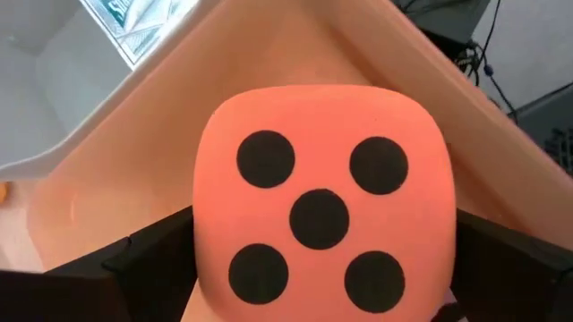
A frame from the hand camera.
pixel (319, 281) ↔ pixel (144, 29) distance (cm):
16.1
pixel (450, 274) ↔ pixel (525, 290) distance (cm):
1.9
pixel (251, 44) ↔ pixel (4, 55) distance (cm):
19.9
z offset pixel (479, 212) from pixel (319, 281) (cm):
6.0
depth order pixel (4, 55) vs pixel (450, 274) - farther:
pixel (4, 55)
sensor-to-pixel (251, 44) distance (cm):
14.7
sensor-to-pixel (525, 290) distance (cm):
6.4
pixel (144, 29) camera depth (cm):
16.1
